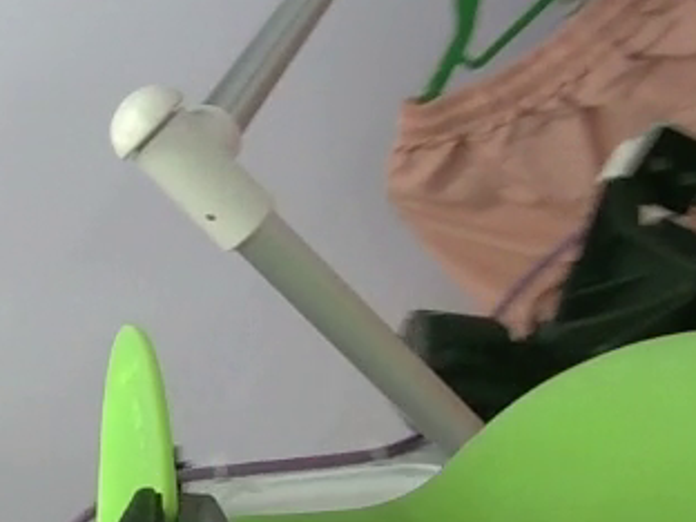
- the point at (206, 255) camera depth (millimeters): 867
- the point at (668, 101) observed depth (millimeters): 744
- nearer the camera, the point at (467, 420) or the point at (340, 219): point at (467, 420)
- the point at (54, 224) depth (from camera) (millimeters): 833
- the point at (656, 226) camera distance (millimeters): 546
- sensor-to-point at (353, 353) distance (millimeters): 370
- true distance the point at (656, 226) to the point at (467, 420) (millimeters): 211
